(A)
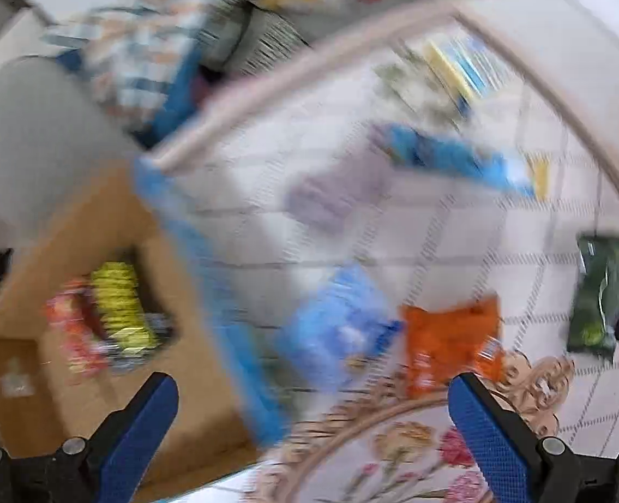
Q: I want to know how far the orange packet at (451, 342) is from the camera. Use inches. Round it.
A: 10 inches
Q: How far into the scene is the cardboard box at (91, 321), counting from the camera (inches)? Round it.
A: 12 inches
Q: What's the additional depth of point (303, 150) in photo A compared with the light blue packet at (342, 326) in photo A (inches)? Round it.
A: 3 inches
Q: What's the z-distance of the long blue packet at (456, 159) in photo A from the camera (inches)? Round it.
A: 11 inches
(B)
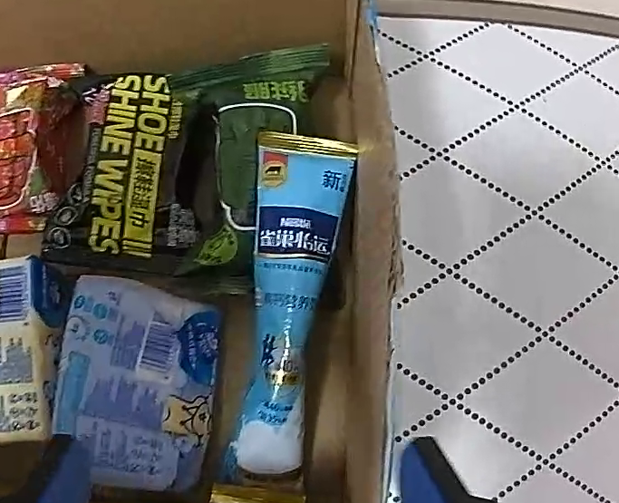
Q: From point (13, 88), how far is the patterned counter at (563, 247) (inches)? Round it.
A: 13 inches
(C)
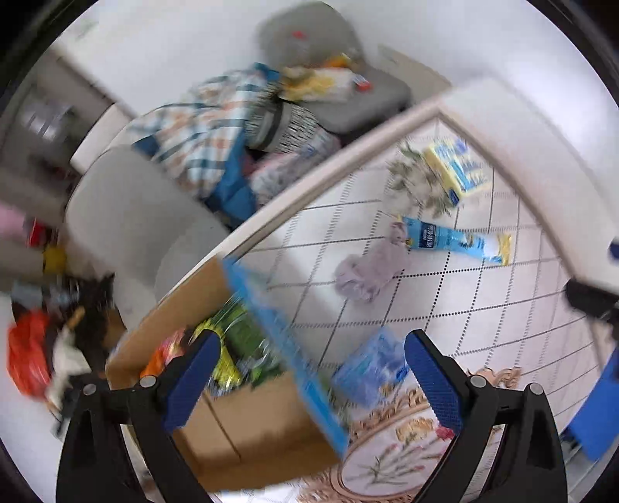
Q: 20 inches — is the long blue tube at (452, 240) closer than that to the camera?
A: Yes
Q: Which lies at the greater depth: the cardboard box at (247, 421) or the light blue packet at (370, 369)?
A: The cardboard box
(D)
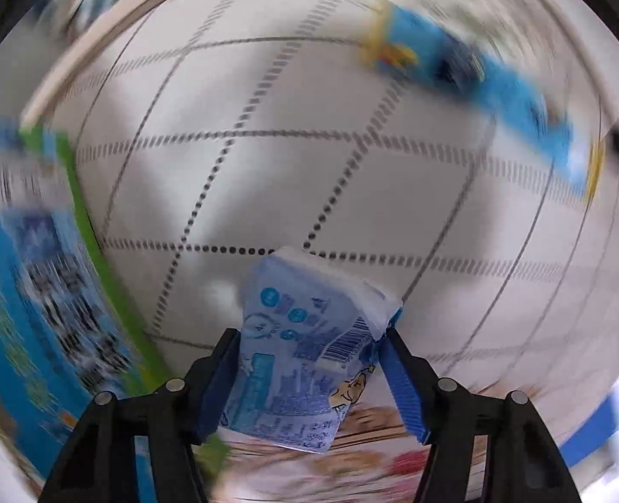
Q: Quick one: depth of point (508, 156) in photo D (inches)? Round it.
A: 3 inches
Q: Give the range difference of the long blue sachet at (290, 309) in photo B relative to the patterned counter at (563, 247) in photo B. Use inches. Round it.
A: -2 inches
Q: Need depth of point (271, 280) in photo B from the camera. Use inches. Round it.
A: 9 inches
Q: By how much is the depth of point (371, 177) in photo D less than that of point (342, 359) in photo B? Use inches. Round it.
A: 7 inches
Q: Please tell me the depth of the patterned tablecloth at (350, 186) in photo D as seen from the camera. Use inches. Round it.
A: 4 inches
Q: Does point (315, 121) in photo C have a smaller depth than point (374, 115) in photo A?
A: No
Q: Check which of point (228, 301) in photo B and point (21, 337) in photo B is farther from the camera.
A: Point (228, 301) in photo B
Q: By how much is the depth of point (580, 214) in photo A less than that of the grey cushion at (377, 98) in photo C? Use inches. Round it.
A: 17 inches
